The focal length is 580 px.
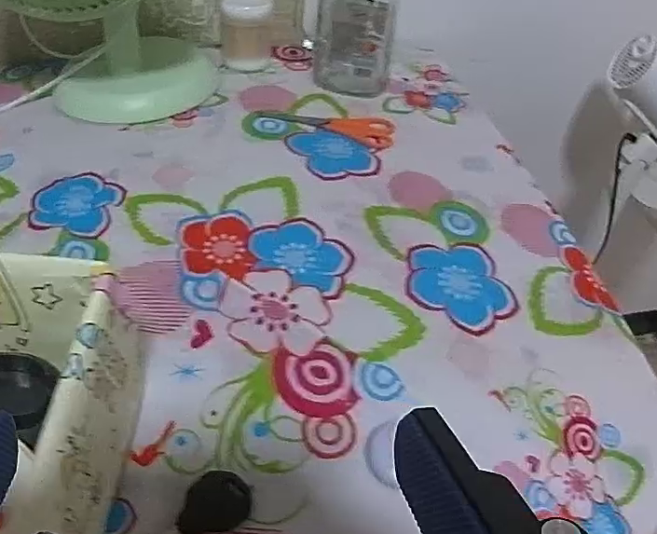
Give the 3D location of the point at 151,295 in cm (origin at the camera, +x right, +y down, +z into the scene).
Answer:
(-11.0, 1.8, 34.8)

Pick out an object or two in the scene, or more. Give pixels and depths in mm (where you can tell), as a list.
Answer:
- handled glass jar (359, 17)
- black-headed key (213, 503): 255 mm
- flowered tablecloth (396, 221): 428 mm
- fabric storage box (98, 380): 208 mm

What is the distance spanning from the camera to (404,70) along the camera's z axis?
2.058 feet

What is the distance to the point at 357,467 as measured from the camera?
0.284 metres

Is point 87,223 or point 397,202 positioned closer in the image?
point 87,223

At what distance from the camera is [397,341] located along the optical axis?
1.138ft

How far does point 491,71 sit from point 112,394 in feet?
2.253

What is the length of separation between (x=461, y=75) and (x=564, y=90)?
181 mm

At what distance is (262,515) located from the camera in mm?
259

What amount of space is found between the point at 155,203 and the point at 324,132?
0.173 metres

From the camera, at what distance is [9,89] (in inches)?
20.97

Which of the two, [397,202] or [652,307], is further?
[652,307]

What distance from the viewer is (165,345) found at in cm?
32.3

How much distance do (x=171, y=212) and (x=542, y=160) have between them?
2.187 feet

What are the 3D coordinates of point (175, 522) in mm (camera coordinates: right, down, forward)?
(-68, 123, 248)

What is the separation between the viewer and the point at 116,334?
23.2 cm

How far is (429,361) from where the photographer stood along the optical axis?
13.35 inches
